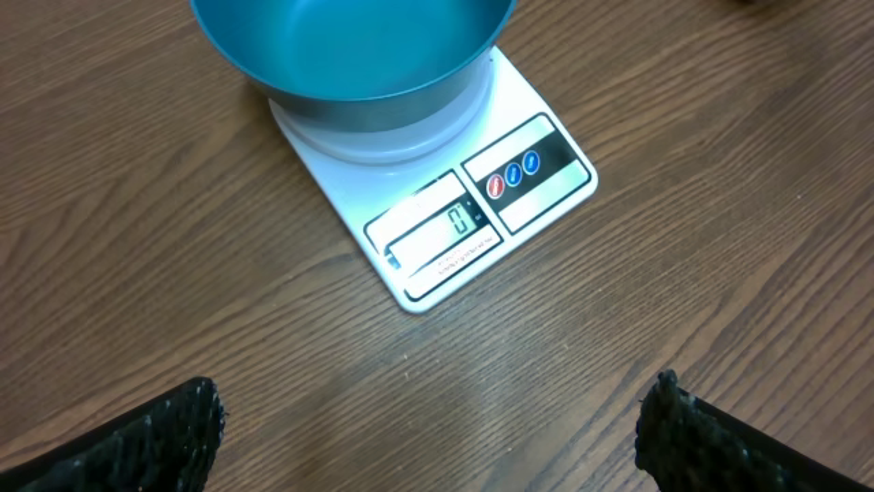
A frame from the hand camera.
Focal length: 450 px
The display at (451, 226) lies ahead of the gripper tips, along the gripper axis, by 17.7 cm.
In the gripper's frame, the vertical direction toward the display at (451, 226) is down.
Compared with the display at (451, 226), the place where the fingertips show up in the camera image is lower.
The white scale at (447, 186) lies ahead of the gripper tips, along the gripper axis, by 19.1 cm.
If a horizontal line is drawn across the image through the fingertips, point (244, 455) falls below it.
